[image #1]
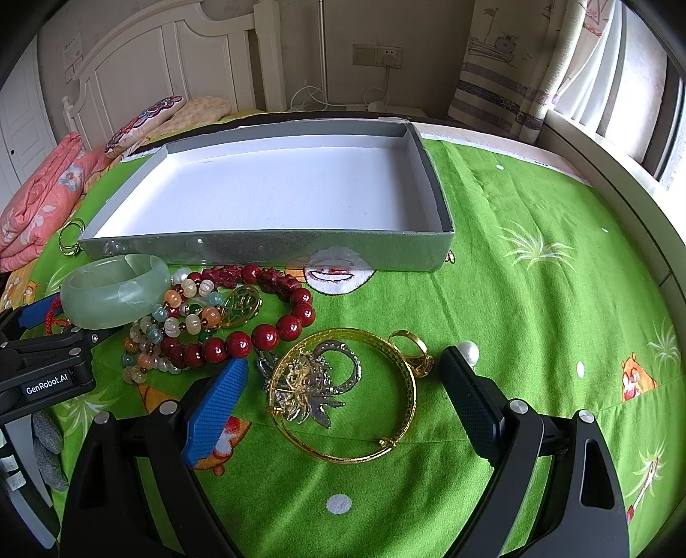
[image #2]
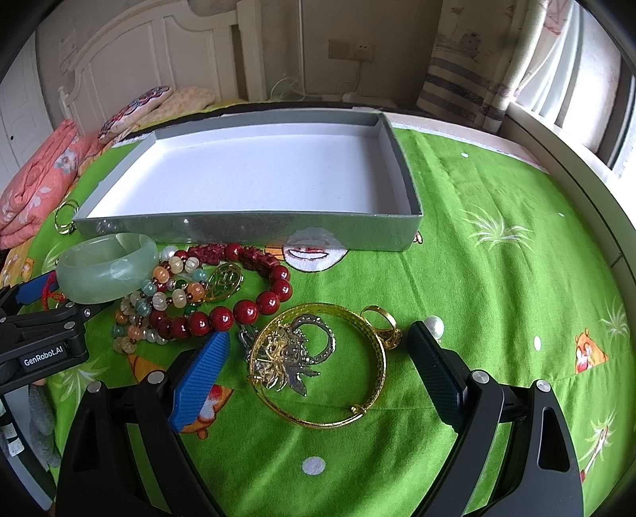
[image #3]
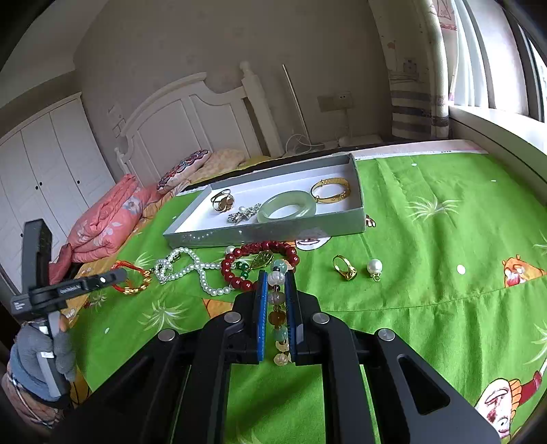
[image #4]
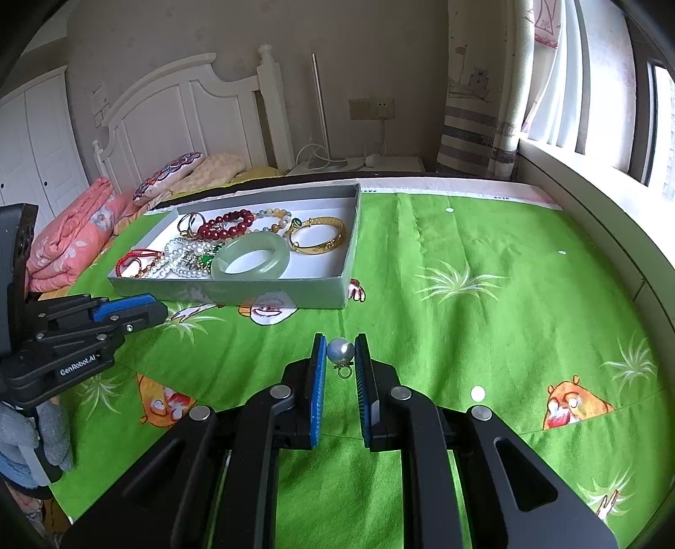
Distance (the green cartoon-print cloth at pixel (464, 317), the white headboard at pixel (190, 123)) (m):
1.350
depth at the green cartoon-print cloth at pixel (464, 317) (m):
0.168
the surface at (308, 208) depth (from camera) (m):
0.315
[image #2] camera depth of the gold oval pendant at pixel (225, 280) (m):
0.129
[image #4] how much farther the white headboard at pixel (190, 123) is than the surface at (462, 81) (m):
0.442
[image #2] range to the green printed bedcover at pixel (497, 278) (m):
0.133
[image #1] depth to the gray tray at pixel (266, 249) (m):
0.139
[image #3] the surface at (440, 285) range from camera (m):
0.125
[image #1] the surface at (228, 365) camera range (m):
0.096
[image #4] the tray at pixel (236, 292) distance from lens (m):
0.194
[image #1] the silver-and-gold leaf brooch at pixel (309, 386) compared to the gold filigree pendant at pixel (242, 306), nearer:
silver-and-gold leaf brooch
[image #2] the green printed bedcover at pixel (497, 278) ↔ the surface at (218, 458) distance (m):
0.192
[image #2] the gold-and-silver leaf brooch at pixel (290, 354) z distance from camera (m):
0.106
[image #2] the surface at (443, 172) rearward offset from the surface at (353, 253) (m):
0.060
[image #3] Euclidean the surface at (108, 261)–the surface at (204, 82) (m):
1.131
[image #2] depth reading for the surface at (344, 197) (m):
0.177
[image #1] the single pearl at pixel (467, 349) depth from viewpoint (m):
0.108
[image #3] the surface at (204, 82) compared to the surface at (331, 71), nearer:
surface at (331, 71)
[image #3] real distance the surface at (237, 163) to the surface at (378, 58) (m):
0.939
